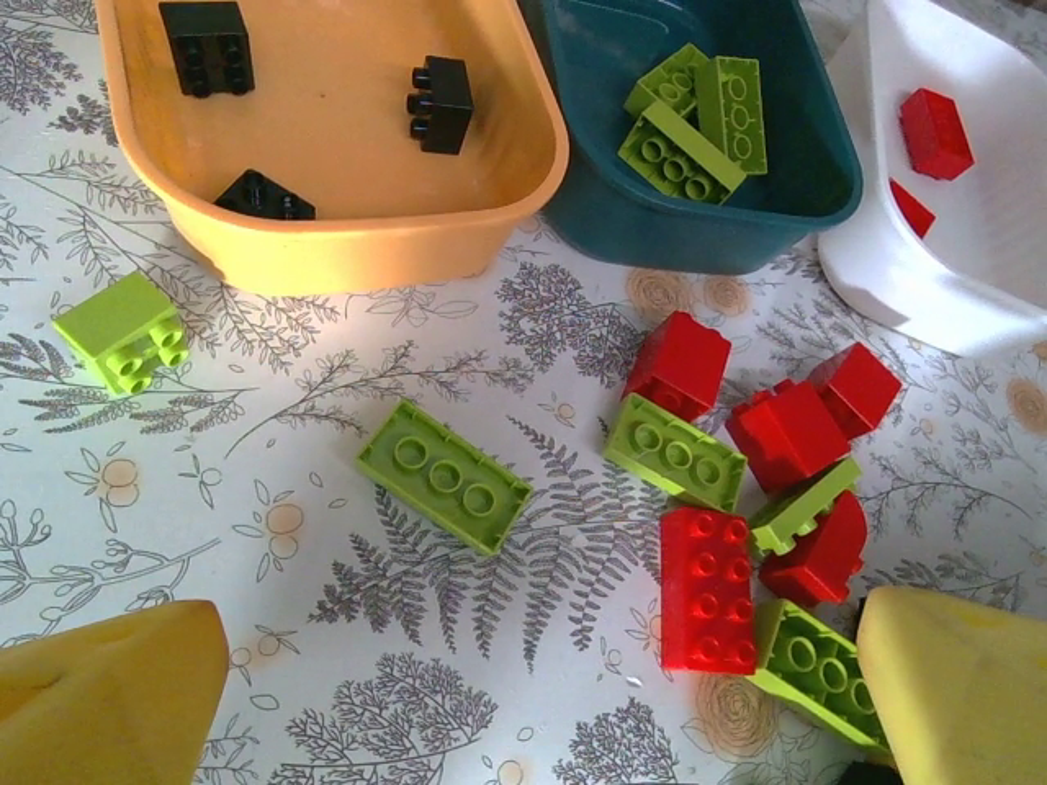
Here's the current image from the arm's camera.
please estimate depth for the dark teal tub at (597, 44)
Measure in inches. 15.5in
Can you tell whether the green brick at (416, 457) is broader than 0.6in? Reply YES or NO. YES
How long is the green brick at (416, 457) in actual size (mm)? 63mm
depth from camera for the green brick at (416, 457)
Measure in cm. 24.8cm
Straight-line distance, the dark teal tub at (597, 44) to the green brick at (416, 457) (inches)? 11.7in
